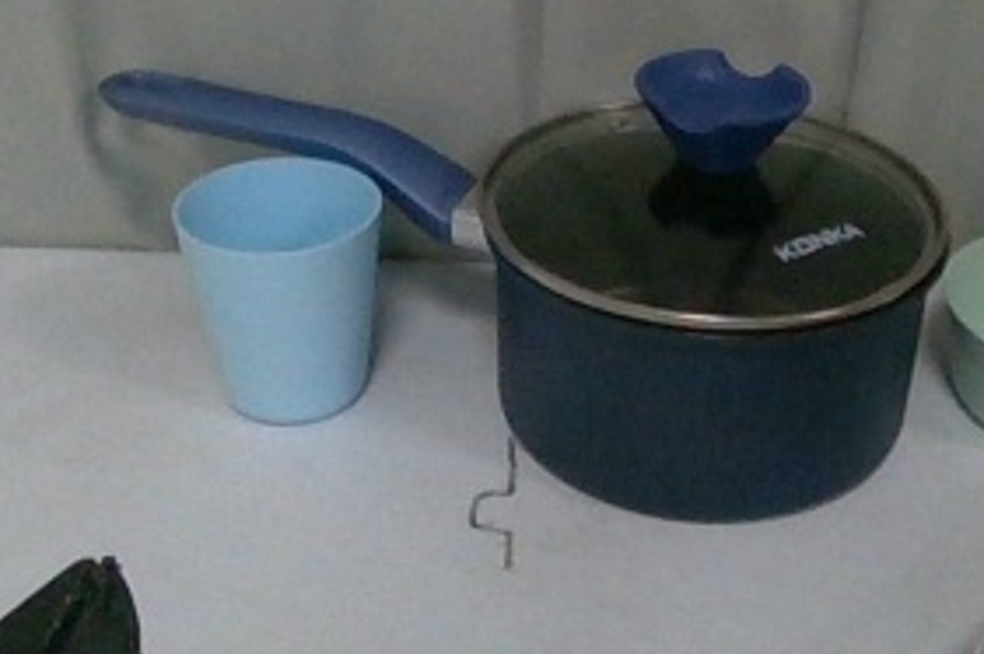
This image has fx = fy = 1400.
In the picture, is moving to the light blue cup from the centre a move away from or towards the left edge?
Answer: Towards
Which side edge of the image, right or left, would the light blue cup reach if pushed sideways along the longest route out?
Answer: Right
